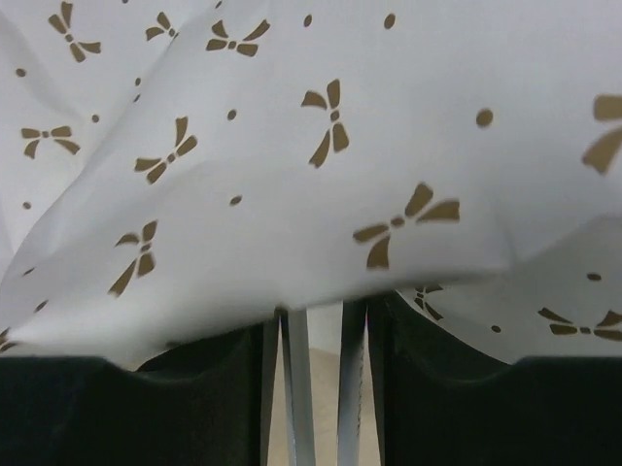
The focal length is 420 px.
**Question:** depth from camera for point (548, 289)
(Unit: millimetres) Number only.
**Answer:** 149

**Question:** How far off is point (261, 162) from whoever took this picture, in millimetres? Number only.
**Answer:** 123

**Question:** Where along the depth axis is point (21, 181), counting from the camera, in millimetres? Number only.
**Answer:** 209

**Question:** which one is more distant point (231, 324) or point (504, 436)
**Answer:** point (231, 324)

